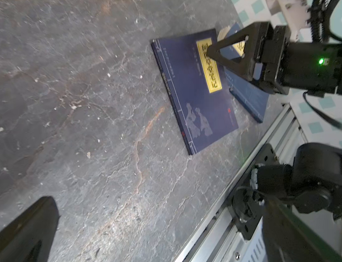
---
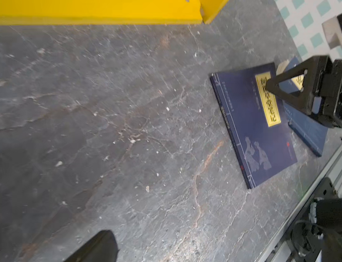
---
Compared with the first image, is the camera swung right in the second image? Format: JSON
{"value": "no"}
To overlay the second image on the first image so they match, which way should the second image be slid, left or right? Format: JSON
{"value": "left"}
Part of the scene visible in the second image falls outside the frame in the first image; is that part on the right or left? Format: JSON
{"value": "left"}
